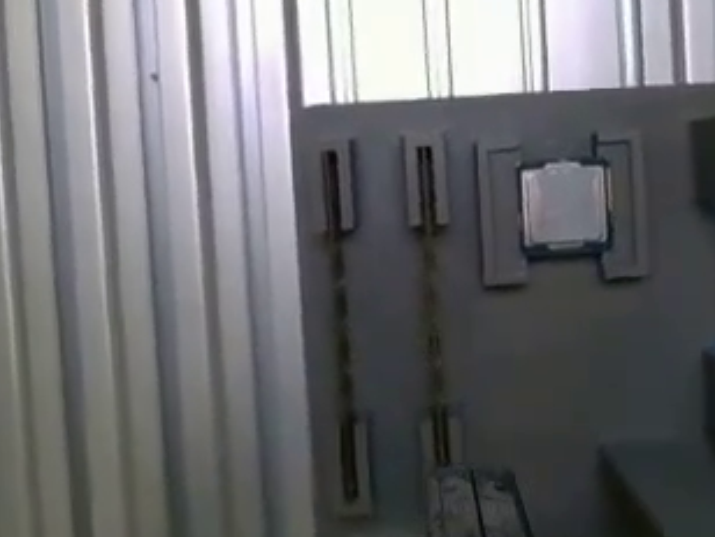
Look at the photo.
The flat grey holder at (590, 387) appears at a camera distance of 369 millimetres.
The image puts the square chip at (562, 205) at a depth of 352 millimetres.
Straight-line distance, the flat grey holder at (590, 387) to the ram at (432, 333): 67 millimetres.
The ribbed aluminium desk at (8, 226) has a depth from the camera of 381 millimetres.
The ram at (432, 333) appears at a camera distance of 369 millimetres.
